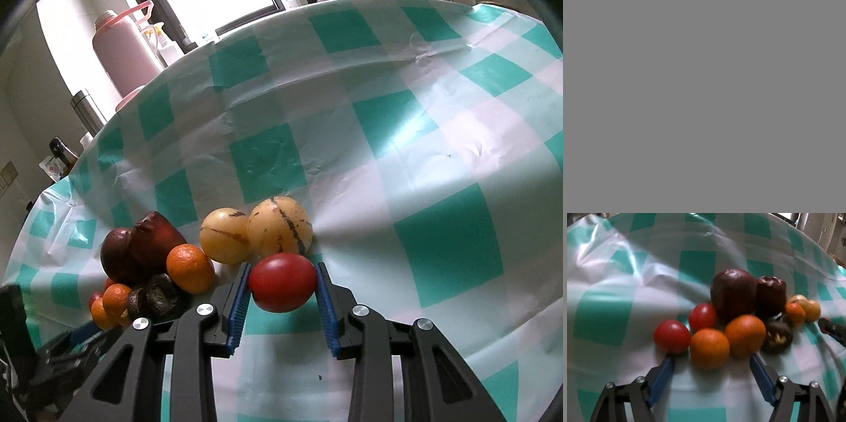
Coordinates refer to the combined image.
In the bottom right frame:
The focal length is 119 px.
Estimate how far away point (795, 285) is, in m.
0.20
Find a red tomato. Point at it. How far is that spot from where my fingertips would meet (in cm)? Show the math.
Where the fingertips would meet: pixel (712, 355), depth ~ 13.1 cm
Red tomato: pixel (672, 337), depth ~ 10.8 cm
Forward = object depth - fingertip depth = 10.8 - 13.1 = -2.3 cm
Right of the fingertips ~ -3.8 cm
Down from the fingertips ~ -2.3 cm
Distance = sqrt(forward**2 + right**2 + down**2) = sqrt((-2.3)**2 + (-3.8)**2 + (-2.3)**2) = 5.0 cm
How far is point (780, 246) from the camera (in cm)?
17.7
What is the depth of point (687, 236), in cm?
15.0
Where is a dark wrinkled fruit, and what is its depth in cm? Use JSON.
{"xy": [778, 337], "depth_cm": 11.8}
